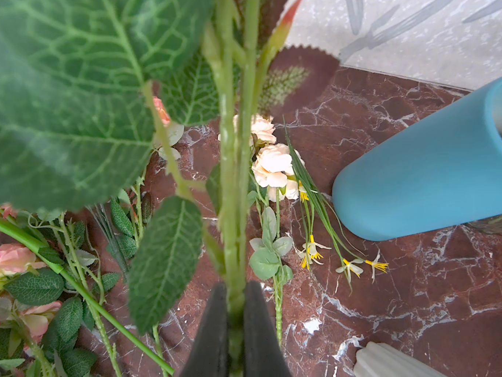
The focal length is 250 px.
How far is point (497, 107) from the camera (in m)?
0.170
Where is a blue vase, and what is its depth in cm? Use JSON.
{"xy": [495, 156], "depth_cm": 14.1}
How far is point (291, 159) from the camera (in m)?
0.315
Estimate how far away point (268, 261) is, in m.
0.283
